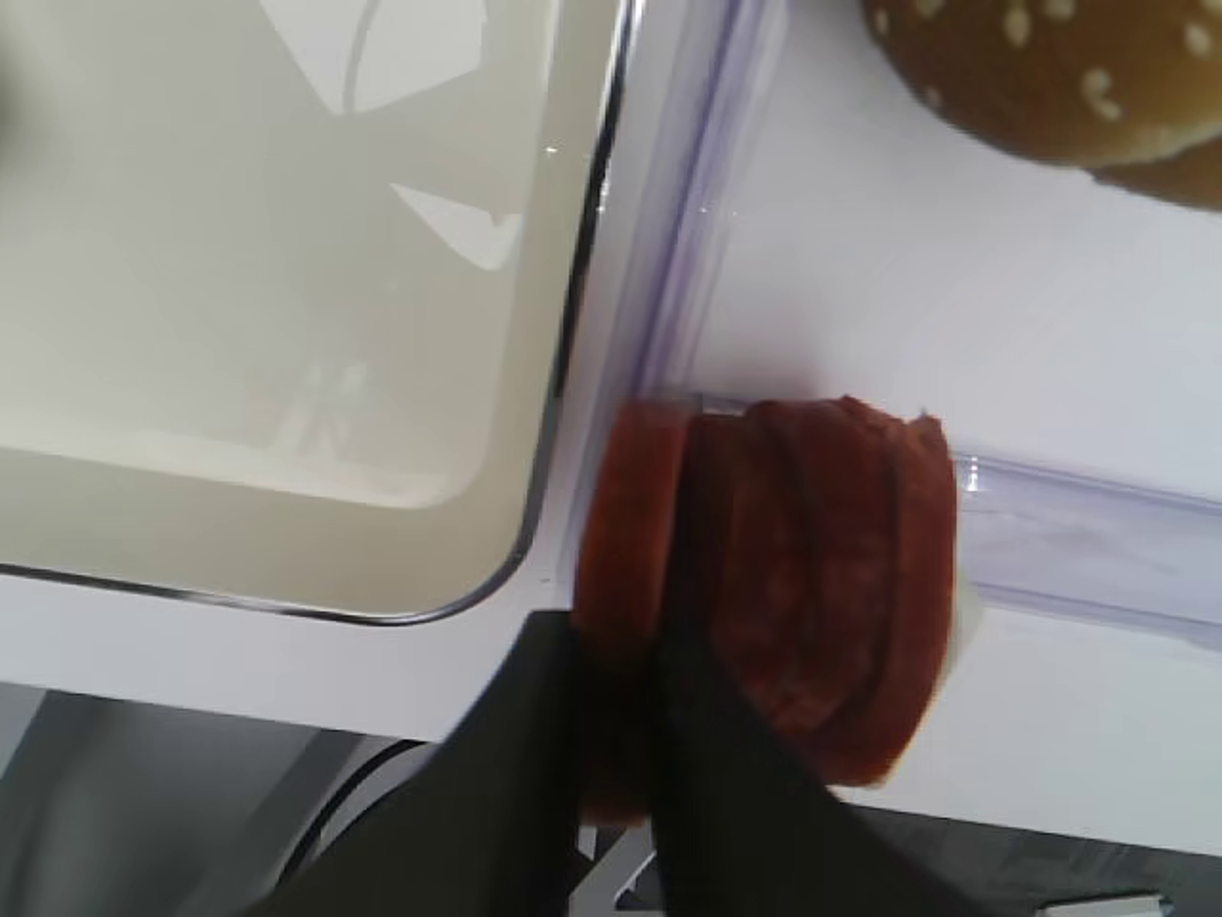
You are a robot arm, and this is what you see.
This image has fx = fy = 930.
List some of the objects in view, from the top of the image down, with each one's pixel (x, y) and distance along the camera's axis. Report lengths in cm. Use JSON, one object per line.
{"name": "sesame burger bun", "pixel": [1068, 83], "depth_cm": 8.5}
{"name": "clear plastic tray", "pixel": [837, 237], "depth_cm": 16.8}
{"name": "beige tray", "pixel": [285, 285], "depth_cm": 17.0}

